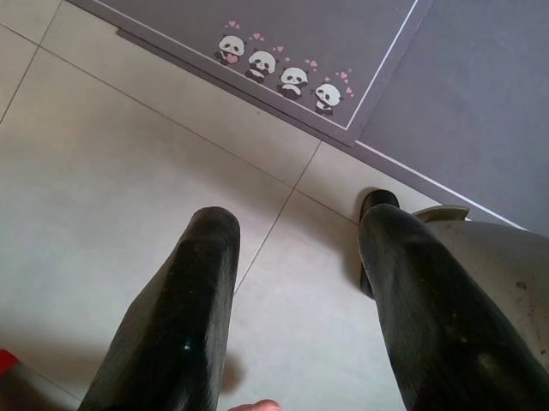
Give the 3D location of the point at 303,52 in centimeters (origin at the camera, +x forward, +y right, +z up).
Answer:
(62.4, 4.8, 27.0)

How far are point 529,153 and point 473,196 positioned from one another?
0.119m

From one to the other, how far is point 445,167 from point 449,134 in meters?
0.057

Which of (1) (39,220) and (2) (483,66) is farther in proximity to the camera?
(1) (39,220)

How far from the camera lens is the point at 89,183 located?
0.677 meters

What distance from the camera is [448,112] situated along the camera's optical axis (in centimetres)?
61.1

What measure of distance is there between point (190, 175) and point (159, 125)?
0.113 m

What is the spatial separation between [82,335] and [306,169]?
21.45 inches

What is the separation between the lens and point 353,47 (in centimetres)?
61.7

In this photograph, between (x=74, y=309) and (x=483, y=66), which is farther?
(x=74, y=309)

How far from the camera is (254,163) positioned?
642mm

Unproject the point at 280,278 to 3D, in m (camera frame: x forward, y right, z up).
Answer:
(0.643, 0.007, -0.138)

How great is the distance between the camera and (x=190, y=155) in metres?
0.653

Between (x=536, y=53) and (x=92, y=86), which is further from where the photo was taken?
(x=92, y=86)

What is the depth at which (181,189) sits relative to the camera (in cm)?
65.5

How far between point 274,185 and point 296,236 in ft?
0.335

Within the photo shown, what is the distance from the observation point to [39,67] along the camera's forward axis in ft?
2.260

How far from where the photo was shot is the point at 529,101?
23.70 inches

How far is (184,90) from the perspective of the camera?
2.138 feet

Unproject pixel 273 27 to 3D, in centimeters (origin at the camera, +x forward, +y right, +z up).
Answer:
(62.8, -0.6, 31.6)

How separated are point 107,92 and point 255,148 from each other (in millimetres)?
308
